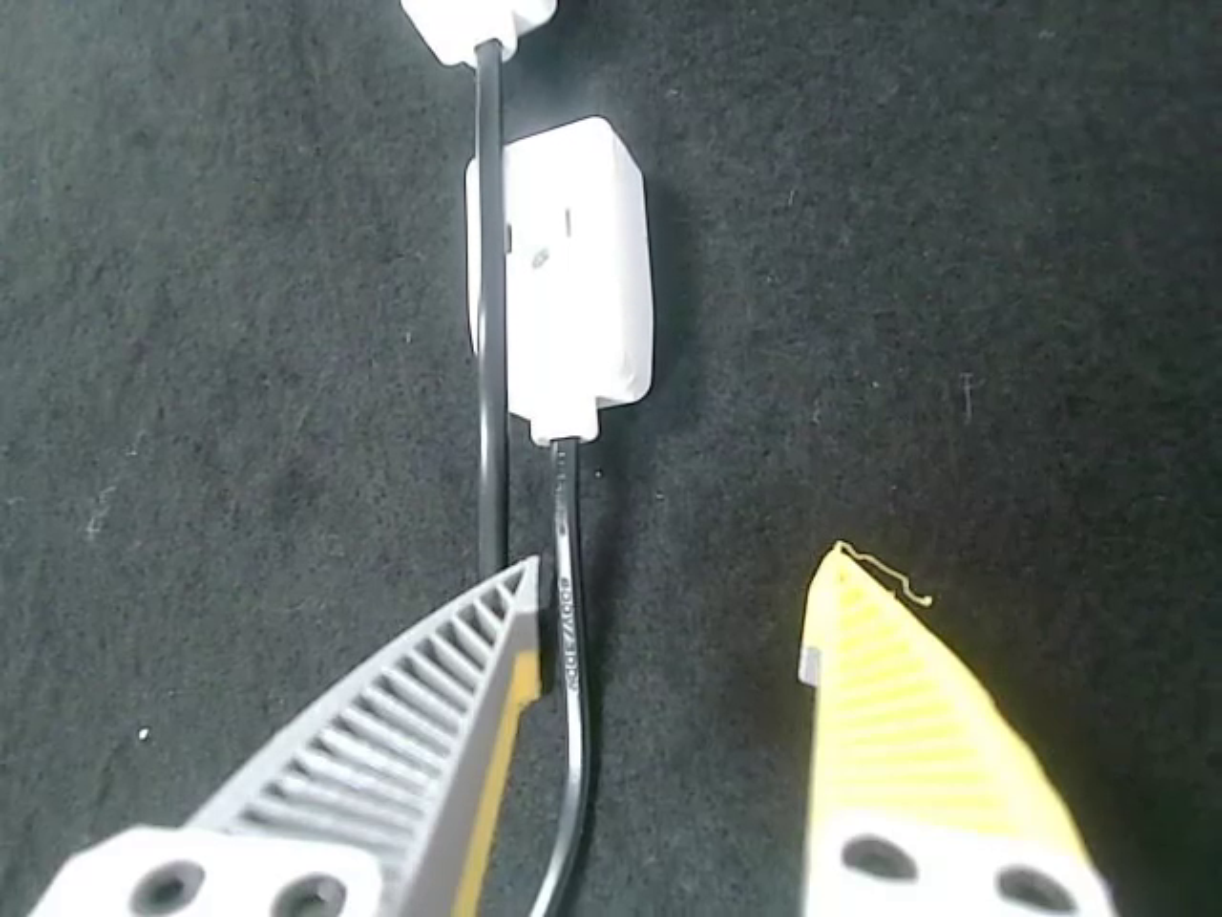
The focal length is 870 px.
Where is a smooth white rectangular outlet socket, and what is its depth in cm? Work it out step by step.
Pixel: (579, 287)
Opposite edges: (577, 123), (581, 438)
Size in pixels = sqrt((581 - 577)^2 + (438 - 123)^2) = 315 px
Physical size ≈ 5.6 cm
Distance from the camera = focal length * physical size / size in pixels = 870 * 5.6 / 315 = 15.5 cm
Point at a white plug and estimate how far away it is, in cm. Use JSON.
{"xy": [461, 37], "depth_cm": 17.5}
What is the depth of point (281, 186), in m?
0.208
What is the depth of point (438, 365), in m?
0.181
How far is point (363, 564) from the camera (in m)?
0.177
